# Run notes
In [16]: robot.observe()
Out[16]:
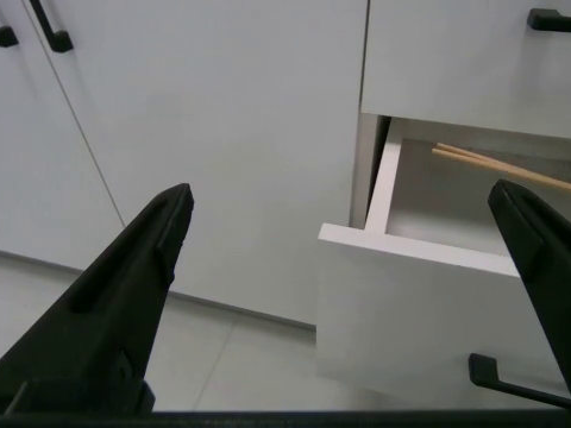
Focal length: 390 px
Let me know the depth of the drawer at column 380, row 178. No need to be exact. ~392 mm.
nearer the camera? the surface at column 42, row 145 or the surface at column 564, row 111 The surface at column 564, row 111.
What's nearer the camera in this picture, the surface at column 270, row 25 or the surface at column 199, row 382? The surface at column 270, row 25.
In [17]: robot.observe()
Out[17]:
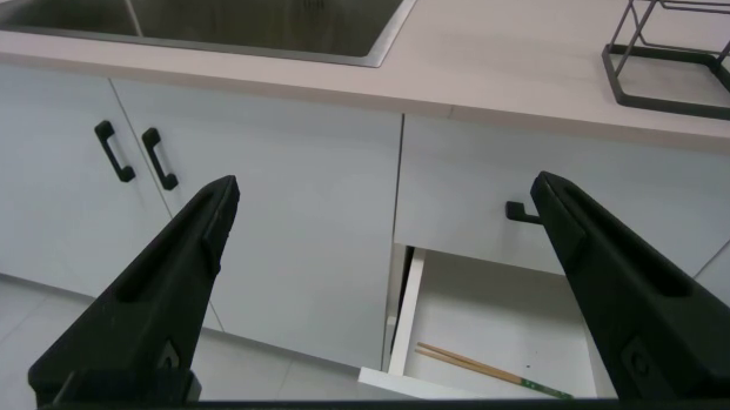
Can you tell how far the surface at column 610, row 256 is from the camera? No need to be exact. ~92 mm.
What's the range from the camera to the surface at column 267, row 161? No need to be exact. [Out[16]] ~497 mm.
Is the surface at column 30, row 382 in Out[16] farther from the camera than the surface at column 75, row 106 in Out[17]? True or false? False.
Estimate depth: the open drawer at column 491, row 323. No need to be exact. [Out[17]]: ~668 mm.
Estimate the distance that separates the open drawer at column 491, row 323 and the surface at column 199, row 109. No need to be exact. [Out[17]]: ~576 mm.
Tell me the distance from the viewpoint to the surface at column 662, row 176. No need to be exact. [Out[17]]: ~406 mm.
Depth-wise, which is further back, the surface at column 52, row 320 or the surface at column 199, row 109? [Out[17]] The surface at column 52, row 320.
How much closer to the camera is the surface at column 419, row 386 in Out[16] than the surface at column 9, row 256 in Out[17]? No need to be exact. 588 mm.
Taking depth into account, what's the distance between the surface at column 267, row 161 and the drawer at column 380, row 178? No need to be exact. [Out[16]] ~163 mm.
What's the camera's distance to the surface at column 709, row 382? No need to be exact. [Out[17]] ~64 mm.
